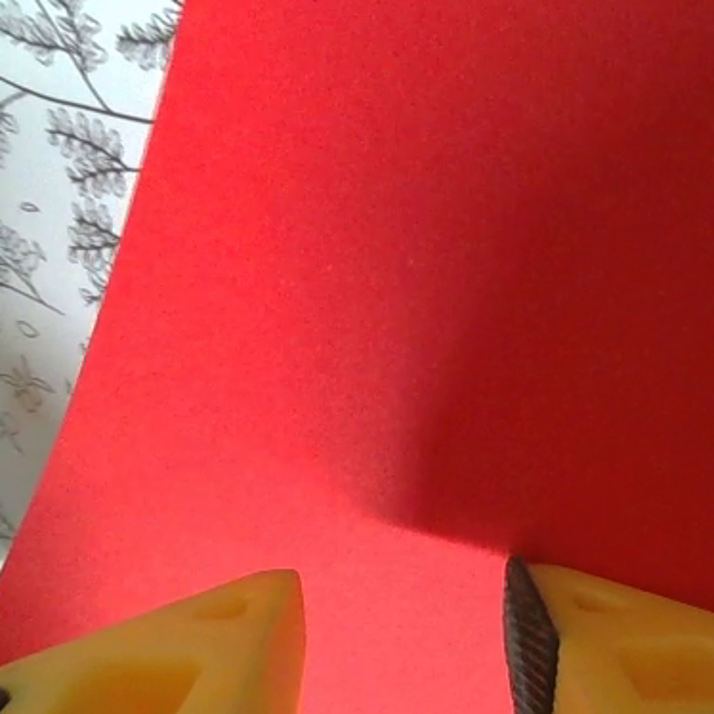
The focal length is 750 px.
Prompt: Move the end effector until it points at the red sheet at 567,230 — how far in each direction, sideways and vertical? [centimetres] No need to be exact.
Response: 2 to the right; 5 up

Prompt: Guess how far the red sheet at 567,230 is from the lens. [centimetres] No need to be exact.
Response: 8

